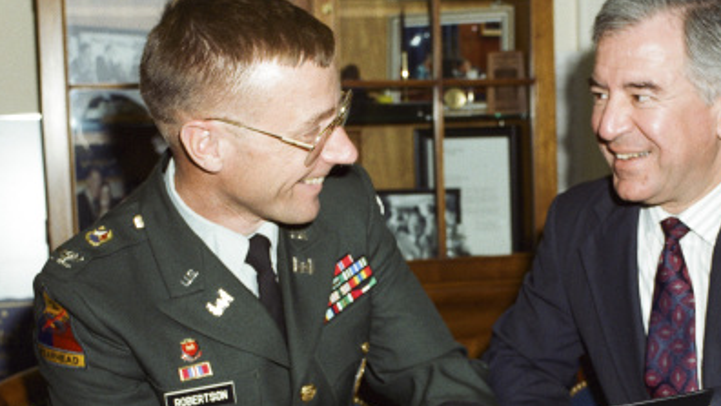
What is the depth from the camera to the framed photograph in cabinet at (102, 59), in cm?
284.2
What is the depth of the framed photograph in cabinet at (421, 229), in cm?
308.4
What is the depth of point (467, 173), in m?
3.072
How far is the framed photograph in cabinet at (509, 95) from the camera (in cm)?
305.9
